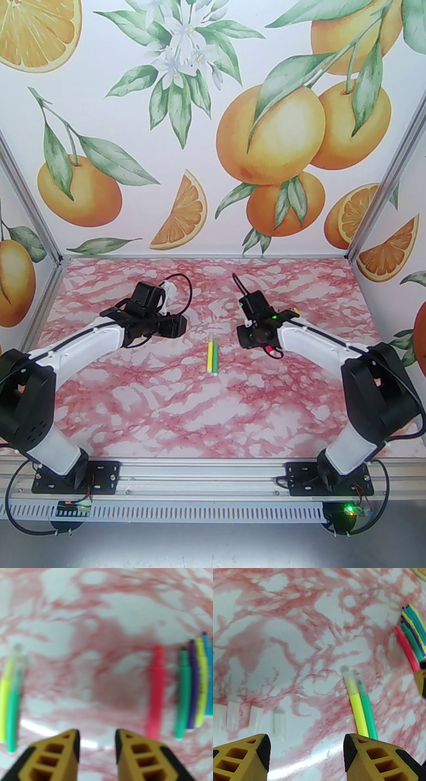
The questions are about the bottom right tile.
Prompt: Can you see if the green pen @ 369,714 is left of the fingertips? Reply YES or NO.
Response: NO

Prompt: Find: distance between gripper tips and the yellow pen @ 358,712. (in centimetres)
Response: 14.5

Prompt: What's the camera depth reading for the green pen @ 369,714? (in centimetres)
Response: 21.2

